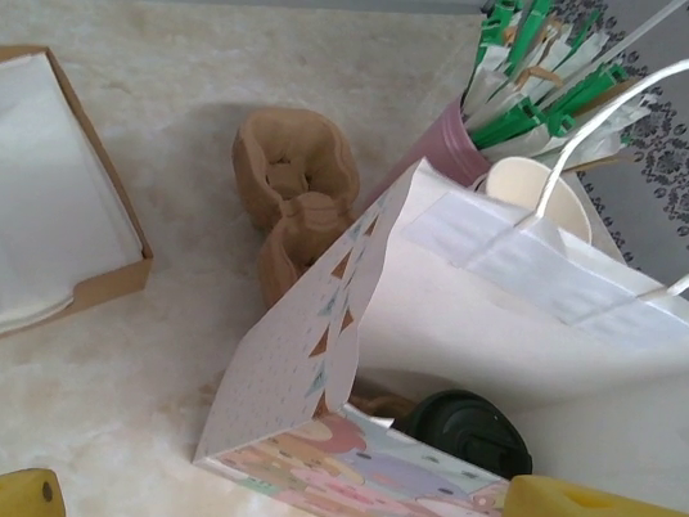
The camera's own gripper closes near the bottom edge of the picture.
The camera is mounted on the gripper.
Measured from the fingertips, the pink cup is 40 cm away.
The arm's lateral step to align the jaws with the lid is 11 cm right.
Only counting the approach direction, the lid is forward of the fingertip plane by 19 cm.
